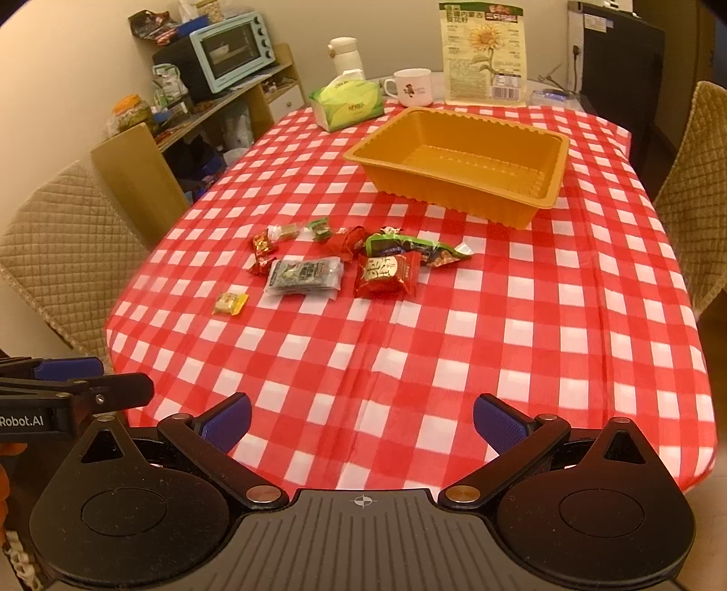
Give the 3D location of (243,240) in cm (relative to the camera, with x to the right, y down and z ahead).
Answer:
(-17.2, -10.6, 45.8)

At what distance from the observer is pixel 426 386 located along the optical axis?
0.282 metres

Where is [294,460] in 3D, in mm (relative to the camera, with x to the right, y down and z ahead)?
(-58, 122, 263)

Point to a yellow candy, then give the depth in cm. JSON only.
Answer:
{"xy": [230, 303], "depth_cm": 37.7}

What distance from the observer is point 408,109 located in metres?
0.495

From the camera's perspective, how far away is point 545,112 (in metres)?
0.563

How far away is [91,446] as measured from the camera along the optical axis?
0.060 m

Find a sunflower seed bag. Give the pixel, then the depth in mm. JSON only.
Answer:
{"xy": [484, 52], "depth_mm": 549}

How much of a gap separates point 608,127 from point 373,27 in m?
1.075

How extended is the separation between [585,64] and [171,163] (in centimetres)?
156.3

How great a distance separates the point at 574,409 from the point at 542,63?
137.7cm

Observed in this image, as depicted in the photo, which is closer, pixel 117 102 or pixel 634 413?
pixel 634 413

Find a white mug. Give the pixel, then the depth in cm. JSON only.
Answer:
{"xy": [412, 87], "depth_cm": 61.3}

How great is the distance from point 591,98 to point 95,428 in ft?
4.179

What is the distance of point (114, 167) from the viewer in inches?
34.74

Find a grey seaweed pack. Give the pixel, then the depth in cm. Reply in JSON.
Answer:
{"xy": [305, 275], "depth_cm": 36.2}

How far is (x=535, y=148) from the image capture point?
0.421m

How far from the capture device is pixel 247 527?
0.047 metres

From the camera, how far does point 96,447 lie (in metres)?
0.062

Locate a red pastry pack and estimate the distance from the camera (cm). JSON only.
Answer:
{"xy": [386, 273], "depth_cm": 32.6}

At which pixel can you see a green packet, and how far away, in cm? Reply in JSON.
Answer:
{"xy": [411, 247], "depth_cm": 34.8}

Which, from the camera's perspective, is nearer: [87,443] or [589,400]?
[87,443]

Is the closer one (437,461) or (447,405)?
(437,461)
